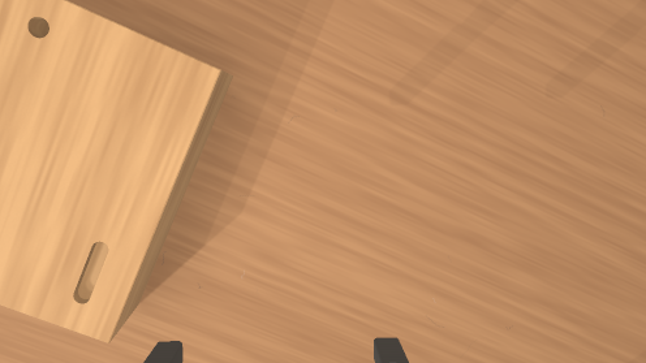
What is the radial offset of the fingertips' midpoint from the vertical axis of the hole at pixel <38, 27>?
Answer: About 6 inches.
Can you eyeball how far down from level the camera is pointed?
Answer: About 78 deg.
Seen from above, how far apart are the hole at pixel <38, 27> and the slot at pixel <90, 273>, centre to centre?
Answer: About 4 inches.
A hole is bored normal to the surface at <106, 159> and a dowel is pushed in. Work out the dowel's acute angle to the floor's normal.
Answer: About 0 deg.
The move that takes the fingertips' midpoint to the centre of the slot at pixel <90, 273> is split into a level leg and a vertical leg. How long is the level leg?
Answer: About 3 inches.
